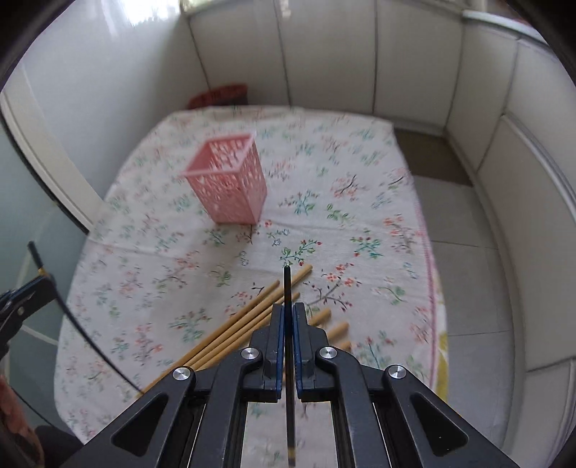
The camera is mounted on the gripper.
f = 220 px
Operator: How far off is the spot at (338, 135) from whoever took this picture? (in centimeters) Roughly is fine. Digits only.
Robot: 37
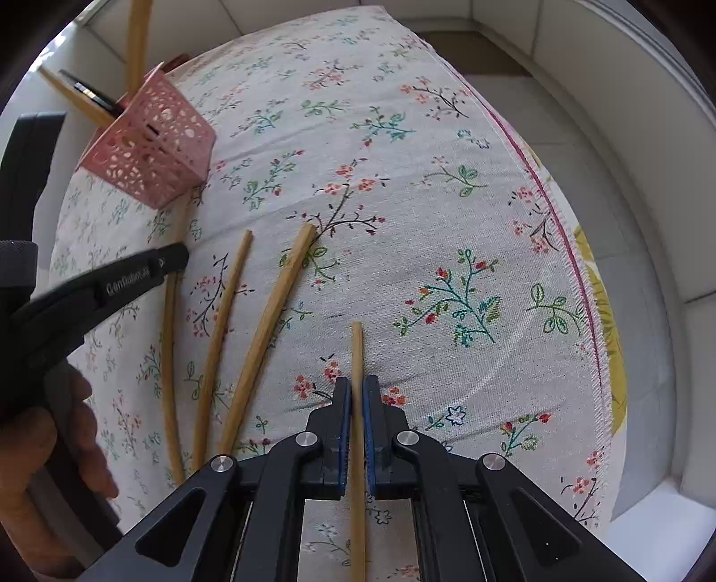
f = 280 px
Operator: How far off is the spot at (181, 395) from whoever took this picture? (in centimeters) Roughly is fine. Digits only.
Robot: 15
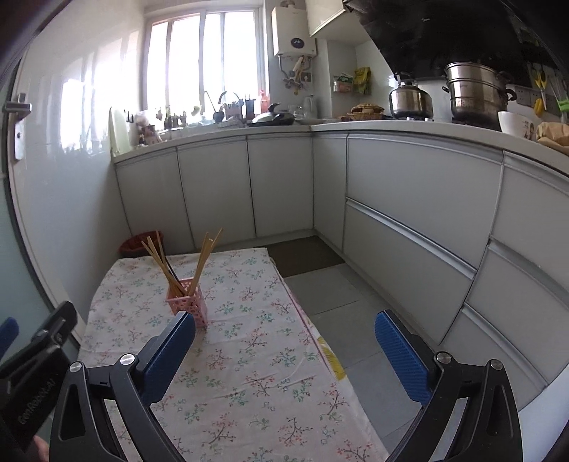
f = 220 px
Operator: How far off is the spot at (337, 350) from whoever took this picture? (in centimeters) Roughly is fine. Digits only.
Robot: 73
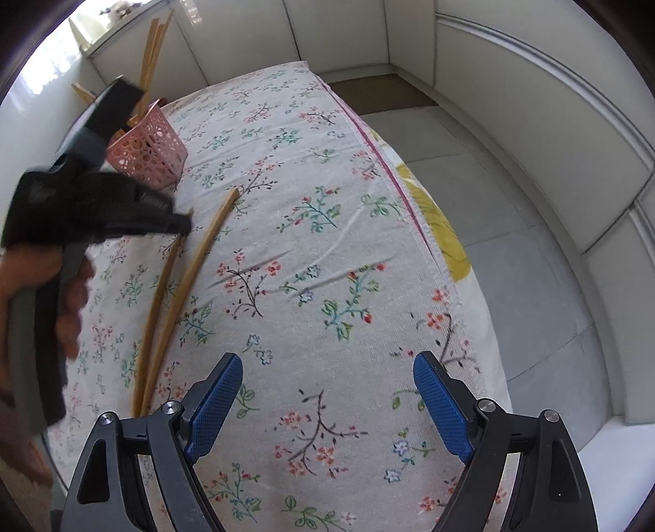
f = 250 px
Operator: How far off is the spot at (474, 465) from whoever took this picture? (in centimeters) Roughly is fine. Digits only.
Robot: 5
